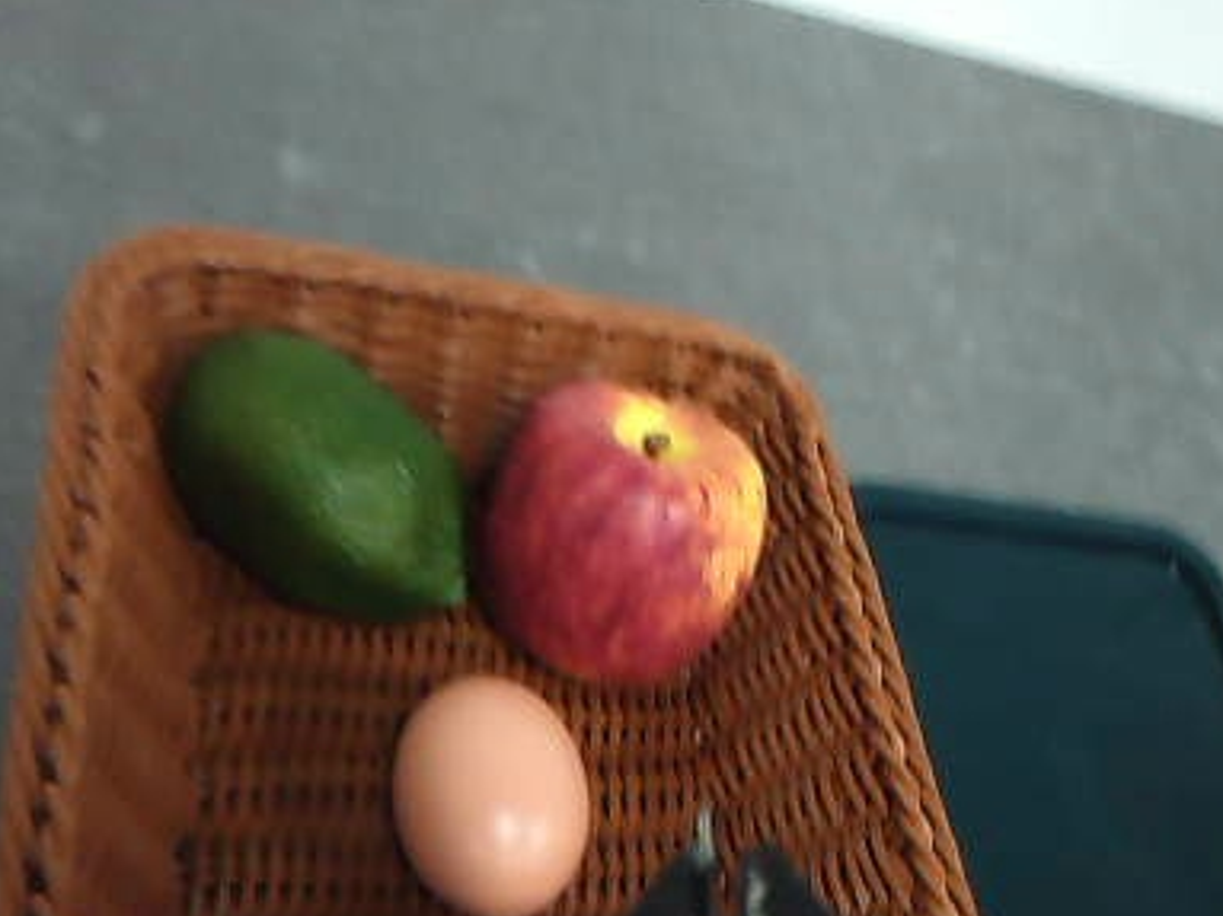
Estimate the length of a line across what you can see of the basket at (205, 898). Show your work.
True size: about 20.4 cm
Opposite edges: (1, 786), (890, 625)
Size in pixels = sqrt((890 - 1)^2 + (786 - 625)^2) = 903 px
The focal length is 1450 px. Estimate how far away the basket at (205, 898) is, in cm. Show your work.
Depth = focal length * true size / size in pixels = 1450 * 20.4 / 903 = 32.8 cm
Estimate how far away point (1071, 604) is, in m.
0.499
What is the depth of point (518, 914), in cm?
31.1
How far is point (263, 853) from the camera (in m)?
0.327
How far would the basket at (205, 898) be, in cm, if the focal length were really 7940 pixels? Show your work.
Depth = focal length * true size / size in pixels = 7940 * 20.4 / 903 = 179.4 cm
